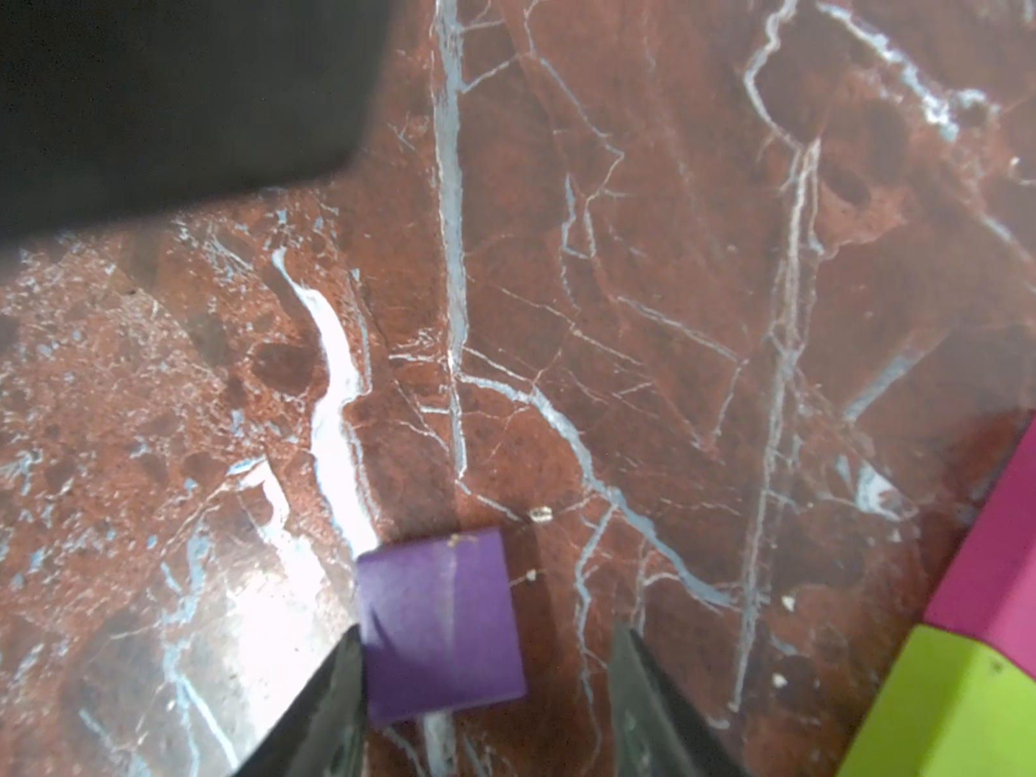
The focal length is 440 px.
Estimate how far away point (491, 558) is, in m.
0.088
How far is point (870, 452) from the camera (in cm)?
10.5
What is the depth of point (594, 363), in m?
0.112
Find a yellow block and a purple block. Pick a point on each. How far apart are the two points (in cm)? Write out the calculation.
Yellow block: pixel (959, 719), depth ≈ 8.0 cm
Purple block: pixel (441, 649), depth ≈ 8.4 cm
Offset in the image plane ≈ 9.6 cm
Depth offset = 8.4 − 8.0 = 0.4 cm
Distance = √(offset in the image plane² + depth offset²) = √(9.6² + 0.4²) = 9.6 cm
